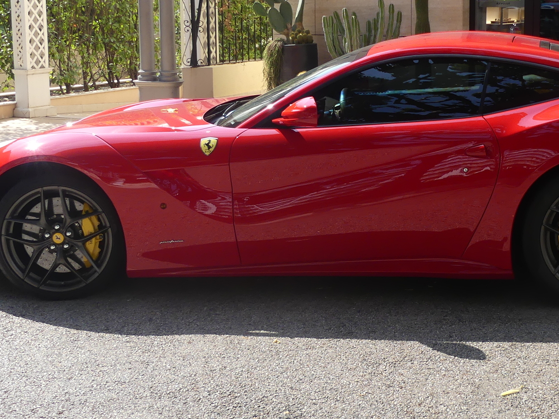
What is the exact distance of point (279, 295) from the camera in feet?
19.1

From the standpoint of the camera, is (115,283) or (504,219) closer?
(504,219)

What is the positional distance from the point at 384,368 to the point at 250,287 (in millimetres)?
1582

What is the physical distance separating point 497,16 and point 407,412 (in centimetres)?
877

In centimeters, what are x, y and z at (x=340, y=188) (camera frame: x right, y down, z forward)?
(31, -11, 531)

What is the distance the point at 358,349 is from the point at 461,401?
2.58 feet

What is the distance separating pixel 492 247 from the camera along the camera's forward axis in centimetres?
523

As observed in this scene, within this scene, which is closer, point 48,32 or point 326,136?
point 326,136

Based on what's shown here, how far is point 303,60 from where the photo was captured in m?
12.4

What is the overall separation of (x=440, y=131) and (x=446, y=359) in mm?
1222

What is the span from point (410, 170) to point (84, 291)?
192 cm

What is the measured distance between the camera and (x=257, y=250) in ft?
17.9

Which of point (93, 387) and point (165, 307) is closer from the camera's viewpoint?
point (93, 387)

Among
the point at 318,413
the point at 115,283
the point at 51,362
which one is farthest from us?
the point at 115,283

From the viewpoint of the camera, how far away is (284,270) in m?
5.50

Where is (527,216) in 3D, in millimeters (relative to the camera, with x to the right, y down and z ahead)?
(1252, 40, 5172)

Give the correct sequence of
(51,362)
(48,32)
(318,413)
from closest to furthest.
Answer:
(318,413), (51,362), (48,32)

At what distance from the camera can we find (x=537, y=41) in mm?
5860

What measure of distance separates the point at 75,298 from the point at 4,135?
25.1 ft

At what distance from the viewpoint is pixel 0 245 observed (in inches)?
228

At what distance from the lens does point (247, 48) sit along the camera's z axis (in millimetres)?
17663

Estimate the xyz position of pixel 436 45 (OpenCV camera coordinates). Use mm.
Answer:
(836, -877, 5456)

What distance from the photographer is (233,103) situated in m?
6.37
